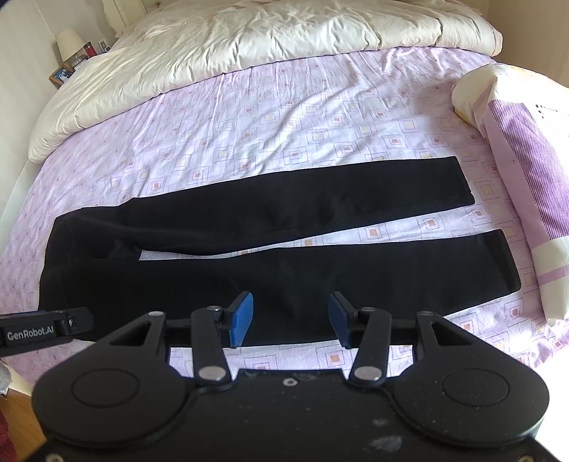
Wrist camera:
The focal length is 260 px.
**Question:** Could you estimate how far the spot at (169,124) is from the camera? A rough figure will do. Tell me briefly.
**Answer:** Estimated at 21 inches.

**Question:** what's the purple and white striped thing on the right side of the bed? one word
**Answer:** Pillow

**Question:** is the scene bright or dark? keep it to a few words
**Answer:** Bright and evenly lit

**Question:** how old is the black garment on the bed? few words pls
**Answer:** Can't tell from a photo

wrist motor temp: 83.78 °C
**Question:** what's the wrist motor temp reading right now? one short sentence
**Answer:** The wrist motor temp reads 83.78 °C.

